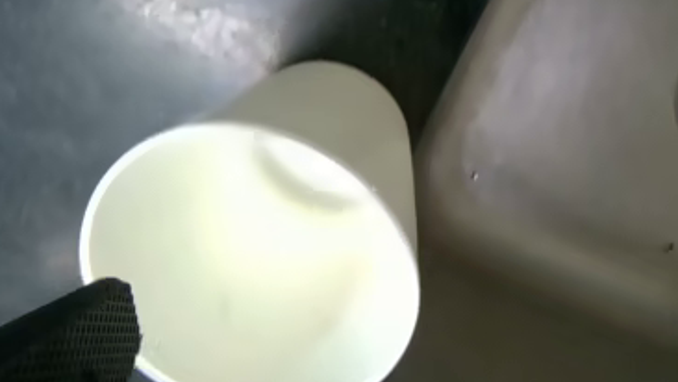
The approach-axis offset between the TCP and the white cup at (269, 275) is 6.3 cm.
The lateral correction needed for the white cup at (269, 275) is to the left.
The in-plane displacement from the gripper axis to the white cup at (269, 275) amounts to 4.8 cm to the left and 4.8 cm down.
